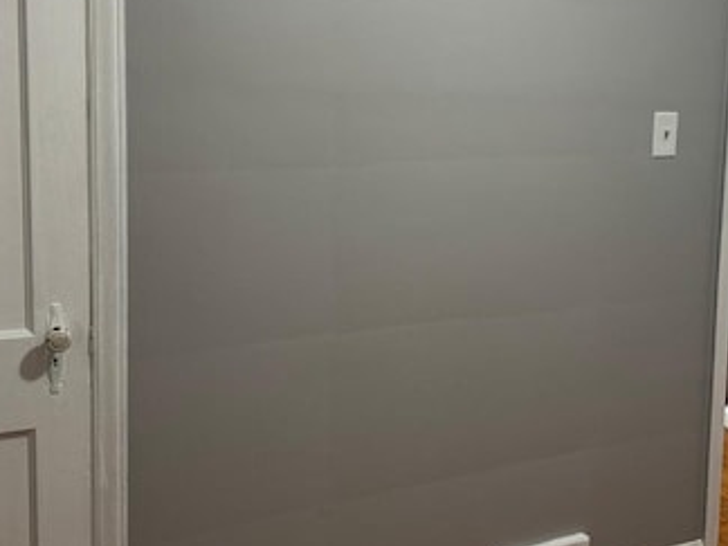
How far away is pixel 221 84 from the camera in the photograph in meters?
2.01

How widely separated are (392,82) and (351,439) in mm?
825

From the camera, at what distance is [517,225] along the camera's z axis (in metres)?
2.38

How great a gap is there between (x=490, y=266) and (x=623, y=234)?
41cm

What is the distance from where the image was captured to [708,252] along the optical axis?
2.65m

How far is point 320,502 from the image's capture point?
2321mm

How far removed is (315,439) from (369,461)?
0.51 ft

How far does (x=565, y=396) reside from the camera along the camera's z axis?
8.39ft

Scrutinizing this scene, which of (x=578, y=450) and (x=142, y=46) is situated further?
(x=578, y=450)

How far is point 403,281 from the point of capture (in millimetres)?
2282

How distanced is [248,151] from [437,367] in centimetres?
71

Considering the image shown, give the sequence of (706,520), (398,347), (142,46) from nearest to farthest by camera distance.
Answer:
(142,46) → (398,347) → (706,520)

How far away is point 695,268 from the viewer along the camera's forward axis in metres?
2.65

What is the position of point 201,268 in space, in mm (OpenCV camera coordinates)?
(-333, -13, 2082)

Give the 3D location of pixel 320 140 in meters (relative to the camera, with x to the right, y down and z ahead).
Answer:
(-0.09, -0.29, 2.12)

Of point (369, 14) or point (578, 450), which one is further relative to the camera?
point (578, 450)

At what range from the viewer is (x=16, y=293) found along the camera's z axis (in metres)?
1.97

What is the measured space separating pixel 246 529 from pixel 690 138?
148 cm

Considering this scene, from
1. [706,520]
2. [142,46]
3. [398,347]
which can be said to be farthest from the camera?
[706,520]

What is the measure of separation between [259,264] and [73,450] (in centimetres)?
52

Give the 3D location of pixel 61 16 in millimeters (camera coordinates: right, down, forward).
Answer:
(-564, -483, 1871)

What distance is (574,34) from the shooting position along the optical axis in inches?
91.8

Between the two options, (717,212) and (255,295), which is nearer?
(255,295)
